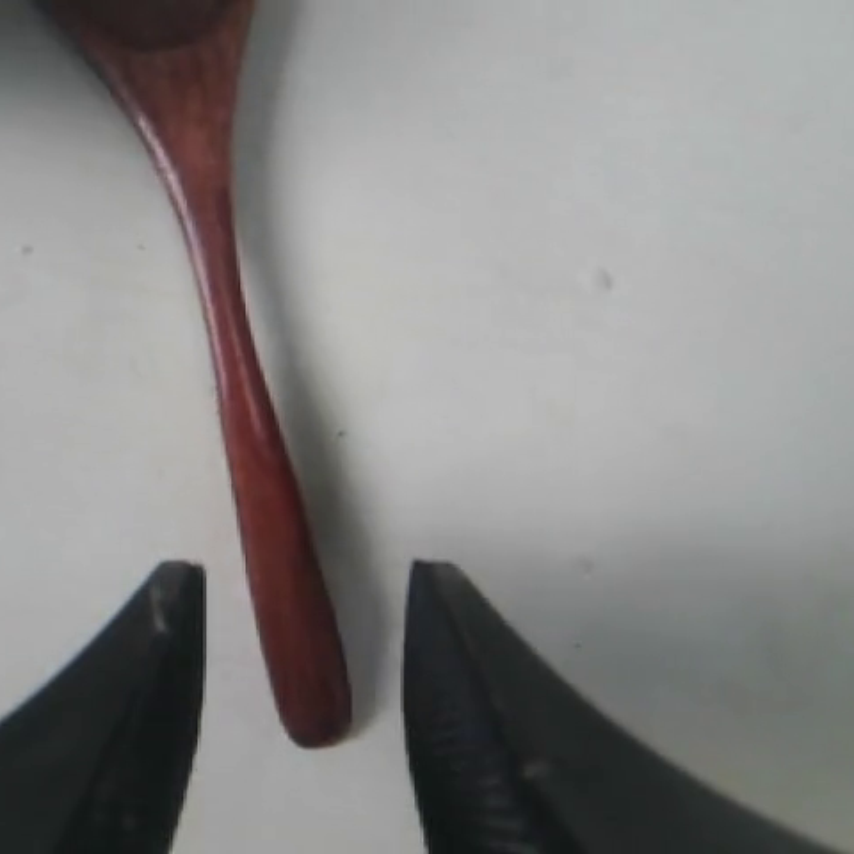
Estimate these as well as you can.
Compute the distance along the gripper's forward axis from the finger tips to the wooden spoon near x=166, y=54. About 5.6 centimetres, forward only.
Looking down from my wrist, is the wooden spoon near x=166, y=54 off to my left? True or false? True.
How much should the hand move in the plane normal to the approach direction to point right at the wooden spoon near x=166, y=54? The gripper should go 2.4 centimetres left and 7.3 centimetres up.
